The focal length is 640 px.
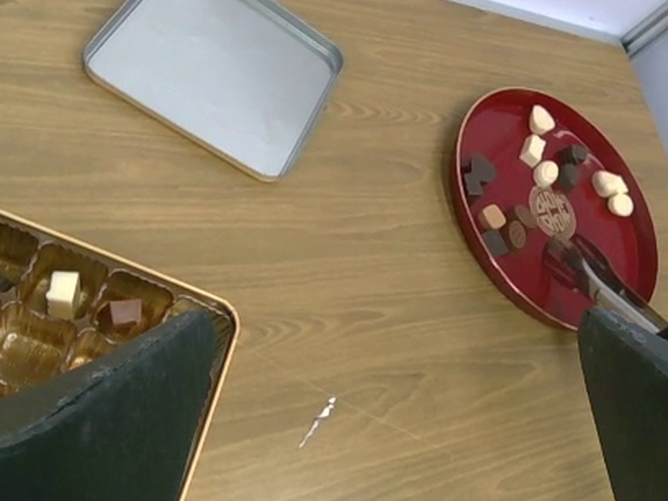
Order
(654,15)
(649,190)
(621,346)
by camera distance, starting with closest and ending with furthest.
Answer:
(621,346), (649,190), (654,15)

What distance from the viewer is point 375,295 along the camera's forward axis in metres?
0.56

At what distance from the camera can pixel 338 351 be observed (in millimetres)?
526

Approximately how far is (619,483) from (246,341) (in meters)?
0.40

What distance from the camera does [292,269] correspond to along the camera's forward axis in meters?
0.54

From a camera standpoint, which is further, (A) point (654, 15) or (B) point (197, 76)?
(A) point (654, 15)

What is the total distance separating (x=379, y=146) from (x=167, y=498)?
0.53m

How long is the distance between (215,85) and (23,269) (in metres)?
0.23

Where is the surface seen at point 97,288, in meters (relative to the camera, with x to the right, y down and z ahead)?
(-0.150, 0.025, 0.427)

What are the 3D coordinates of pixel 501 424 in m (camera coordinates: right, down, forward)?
(0.153, 0.159, 0.570)

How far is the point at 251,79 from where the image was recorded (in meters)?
0.59

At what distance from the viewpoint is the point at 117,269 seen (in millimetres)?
419

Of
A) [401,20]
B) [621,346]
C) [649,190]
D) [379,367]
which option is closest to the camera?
[621,346]

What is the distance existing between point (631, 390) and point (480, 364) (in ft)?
1.60

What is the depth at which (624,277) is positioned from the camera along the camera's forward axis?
72.1cm

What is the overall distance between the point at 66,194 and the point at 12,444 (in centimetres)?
43.3

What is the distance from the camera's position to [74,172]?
0.49 meters

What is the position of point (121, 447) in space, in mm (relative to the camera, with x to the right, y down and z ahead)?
(-33, 31, 106)

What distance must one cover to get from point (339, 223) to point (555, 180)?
0.30 m

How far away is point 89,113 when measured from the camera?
20.05 inches

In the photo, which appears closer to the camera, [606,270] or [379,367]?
[379,367]

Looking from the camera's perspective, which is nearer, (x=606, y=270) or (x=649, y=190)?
(x=606, y=270)

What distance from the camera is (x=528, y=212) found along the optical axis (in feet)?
2.24
